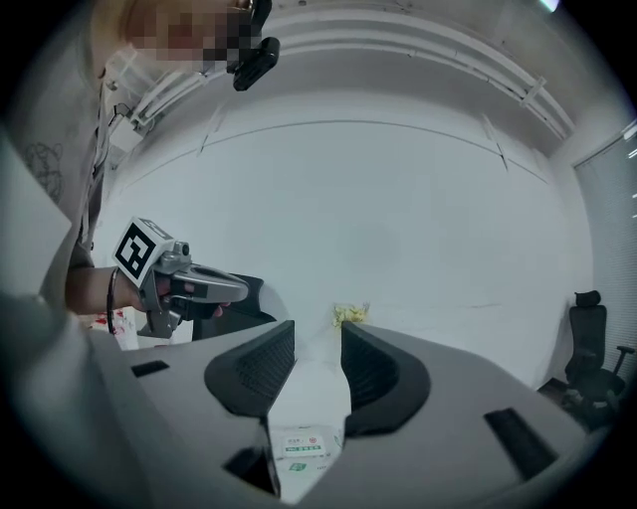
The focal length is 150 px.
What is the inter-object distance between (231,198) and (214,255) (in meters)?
0.368

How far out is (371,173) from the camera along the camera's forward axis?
0.716m

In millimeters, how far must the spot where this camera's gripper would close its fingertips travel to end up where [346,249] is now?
602

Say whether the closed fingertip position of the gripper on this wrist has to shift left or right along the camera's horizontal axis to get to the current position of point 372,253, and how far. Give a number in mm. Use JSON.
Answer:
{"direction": "right", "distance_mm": 248}

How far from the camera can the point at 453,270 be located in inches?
23.68

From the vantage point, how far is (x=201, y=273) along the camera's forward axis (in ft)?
0.618

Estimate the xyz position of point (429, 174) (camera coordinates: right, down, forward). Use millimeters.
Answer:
(604, -428, 672)

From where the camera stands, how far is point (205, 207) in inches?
33.61

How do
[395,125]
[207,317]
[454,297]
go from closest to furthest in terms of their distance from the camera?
1. [207,317]
2. [454,297]
3. [395,125]

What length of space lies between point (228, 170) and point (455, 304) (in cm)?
156.2

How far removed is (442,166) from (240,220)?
1.220 metres

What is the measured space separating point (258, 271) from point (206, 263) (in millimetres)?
389

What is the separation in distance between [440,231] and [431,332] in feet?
1.656

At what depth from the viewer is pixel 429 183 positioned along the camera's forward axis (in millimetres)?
668

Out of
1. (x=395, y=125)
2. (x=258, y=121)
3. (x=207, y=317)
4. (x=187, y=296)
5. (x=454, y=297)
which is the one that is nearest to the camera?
(x=187, y=296)

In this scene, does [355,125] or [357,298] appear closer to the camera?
[357,298]

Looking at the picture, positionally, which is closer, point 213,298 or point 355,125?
point 213,298

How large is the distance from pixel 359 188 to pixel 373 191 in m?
0.072

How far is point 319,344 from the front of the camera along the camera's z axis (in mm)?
653

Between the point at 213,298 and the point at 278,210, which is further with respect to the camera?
the point at 278,210

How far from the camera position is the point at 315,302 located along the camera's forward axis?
681mm

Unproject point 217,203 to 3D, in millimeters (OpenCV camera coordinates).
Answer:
(-665, -313, 838)

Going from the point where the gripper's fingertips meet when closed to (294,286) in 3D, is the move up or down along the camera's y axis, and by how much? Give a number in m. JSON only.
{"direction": "down", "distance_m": 0.116}

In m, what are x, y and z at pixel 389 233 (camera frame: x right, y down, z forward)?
(0.327, -0.088, 0.671)

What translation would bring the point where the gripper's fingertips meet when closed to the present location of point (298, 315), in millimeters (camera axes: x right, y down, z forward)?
(-100, 255, 579)

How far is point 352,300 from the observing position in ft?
2.157

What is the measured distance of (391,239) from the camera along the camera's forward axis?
26.23 inches
